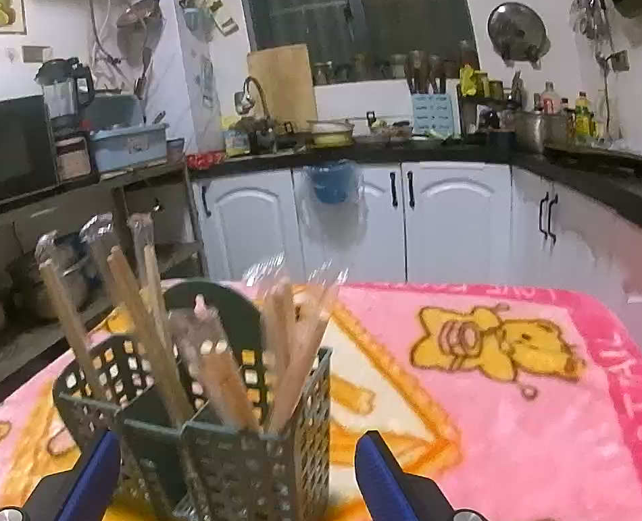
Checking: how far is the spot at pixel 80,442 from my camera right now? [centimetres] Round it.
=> 24 centimeters
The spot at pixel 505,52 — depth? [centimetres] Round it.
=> 167 centimeters
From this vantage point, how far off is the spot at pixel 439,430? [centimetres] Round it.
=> 33 centimeters
